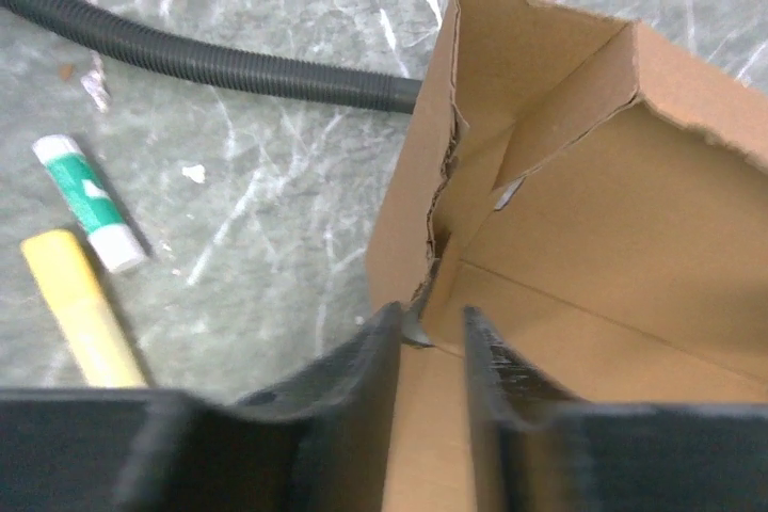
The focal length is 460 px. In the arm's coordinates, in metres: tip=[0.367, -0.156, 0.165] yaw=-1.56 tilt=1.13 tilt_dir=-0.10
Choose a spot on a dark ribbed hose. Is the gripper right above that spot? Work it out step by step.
Dark ribbed hose: at (227, 68)
Spot straight below the gripper: (387, 339)
Gap right in the image ≈ -0.106 m
Gap up in the image ≈ 0.157 m
Image right, in the arm's axes = (cos(yaw), sin(yaw)) = (cos(-1.56), sin(-1.56)) = (0.011, -1.000)
Image up, in the arm's axes = (-sin(yaw), cos(yaw)) = (1.000, 0.011)
Move = gap right × image right + gap up × image up = -0.106 × (0.011, -1.000) + 0.157 × (1.000, 0.011) = (0.156, 0.108) m
New position = tip + move = (0.367, -0.156) + (0.156, 0.108) = (0.523, -0.048) m
Length of the move = √(0.156² + 0.108²) = 0.190 m
Lined up (within 0.02 m)? 0.190 ≥ 0.02, so no
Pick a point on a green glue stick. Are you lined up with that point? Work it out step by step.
Green glue stick: at (111, 237)
Spot straight below the gripper: (387, 339)
Gap right in the image ≈ -0.155 m
Gap up in the image ≈ 0.050 m
Image right, in the arm's axes = (cos(yaw), sin(yaw)) = (cos(-1.56), sin(-1.56)) = (0.011, -1.000)
Image up, in the arm's axes = (-sin(yaw), cos(yaw)) = (1.000, 0.011)
Move = gap right × image right + gap up × image up = -0.155 × (0.011, -1.000) + 0.050 × (1.000, 0.011) = (0.048, 0.156) m
New position = tip + move = (0.367, -0.156) + (0.048, 0.156) = (0.415, 0.000) m
Length of the move = √(0.048² + 0.156²) = 0.163 m
Lined up (within 0.02 m)? 0.163 ≥ 0.02, so no
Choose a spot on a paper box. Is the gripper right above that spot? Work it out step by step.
Paper box: at (664, 228)
Spot straight below the gripper: (387, 339)
Gap right in the image ≈ 0.127 m
Gap up in the image ≈ 0.052 m
Image right, in the arm's axes = (cos(yaw), sin(yaw)) = (cos(-1.56), sin(-1.56)) = (0.011, -1.000)
Image up, in the arm's axes = (-sin(yaw), cos(yaw)) = (1.000, 0.011)
Move = gap right × image right + gap up × image up = 0.127 × (0.011, -1.000) + 0.052 × (1.000, 0.011) = (0.053, -0.126) m
New position = tip + move = (0.367, -0.156) + (0.053, -0.126) = (0.420, -0.282) m
Length of the move = √(0.053² + (-0.126)²) = 0.137 m
Lined up (within 0.02 m)? 0.137 ≥ 0.02, so no
